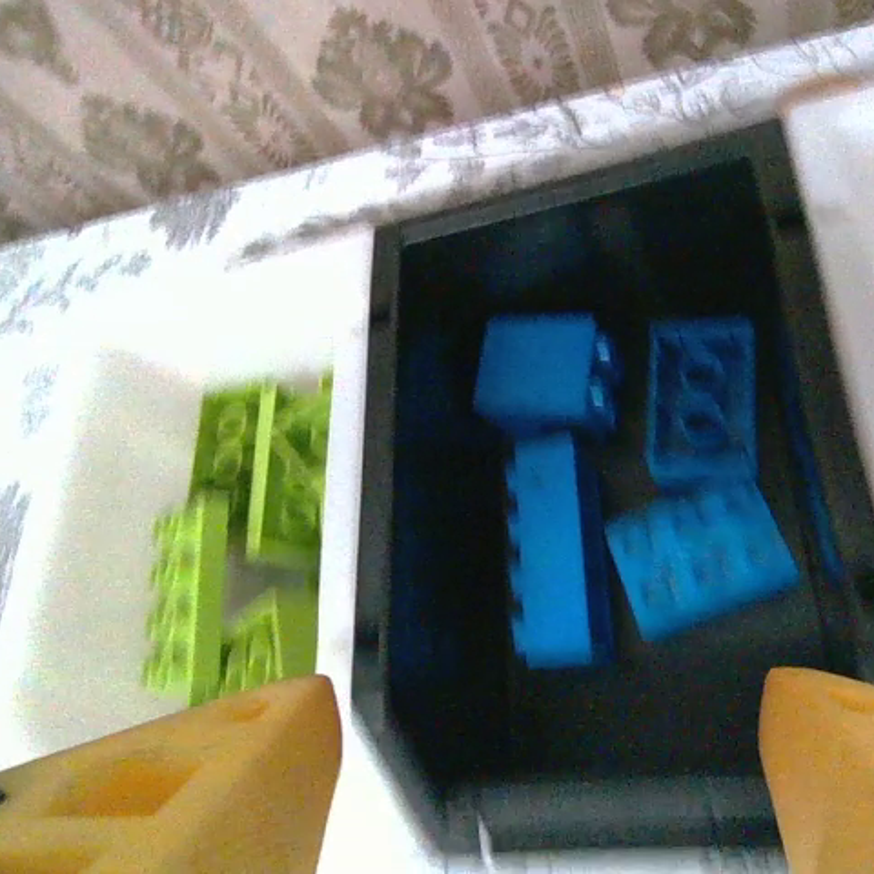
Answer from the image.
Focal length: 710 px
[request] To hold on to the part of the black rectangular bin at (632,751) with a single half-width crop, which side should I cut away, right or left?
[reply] Left.
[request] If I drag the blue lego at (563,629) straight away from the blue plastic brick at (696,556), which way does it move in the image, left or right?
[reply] Left.
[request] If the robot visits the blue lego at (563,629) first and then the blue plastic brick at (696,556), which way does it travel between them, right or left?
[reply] Right.
